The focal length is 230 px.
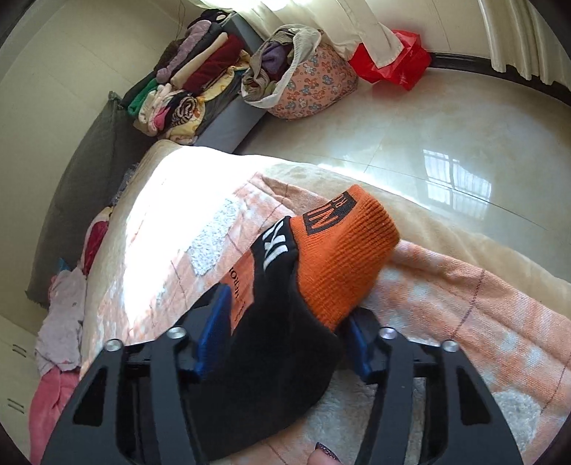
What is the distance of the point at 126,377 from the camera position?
5.0 centimetres

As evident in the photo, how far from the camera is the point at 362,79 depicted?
1.021 m

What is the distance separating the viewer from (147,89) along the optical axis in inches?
42.31

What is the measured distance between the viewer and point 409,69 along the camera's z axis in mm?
710

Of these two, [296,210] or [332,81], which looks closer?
[296,210]

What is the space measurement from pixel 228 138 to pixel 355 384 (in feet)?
4.662

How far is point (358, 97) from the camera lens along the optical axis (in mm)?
970

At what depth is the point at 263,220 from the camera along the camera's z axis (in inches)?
7.10

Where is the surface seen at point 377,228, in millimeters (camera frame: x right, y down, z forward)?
(36, -2, 83)

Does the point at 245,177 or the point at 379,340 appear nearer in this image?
the point at 379,340

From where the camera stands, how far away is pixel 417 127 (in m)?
0.689

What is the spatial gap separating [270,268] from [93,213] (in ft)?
6.718

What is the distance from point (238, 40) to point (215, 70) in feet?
0.870

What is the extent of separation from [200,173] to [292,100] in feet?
2.908

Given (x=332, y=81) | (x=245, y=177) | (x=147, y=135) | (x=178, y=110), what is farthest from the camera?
(x=147, y=135)

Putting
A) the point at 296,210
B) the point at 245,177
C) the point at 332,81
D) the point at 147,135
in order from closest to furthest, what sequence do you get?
the point at 296,210 < the point at 245,177 < the point at 332,81 < the point at 147,135

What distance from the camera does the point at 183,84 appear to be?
1089 mm

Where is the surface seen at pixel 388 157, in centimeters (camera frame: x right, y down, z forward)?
(37.1, -26.9, 71.9)

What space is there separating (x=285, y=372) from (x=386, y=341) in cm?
4.6

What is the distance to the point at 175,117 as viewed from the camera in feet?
3.667

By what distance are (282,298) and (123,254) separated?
60.6cm

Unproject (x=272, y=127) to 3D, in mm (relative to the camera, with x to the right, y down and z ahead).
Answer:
(-78, -645, 1290)

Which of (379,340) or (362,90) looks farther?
(362,90)
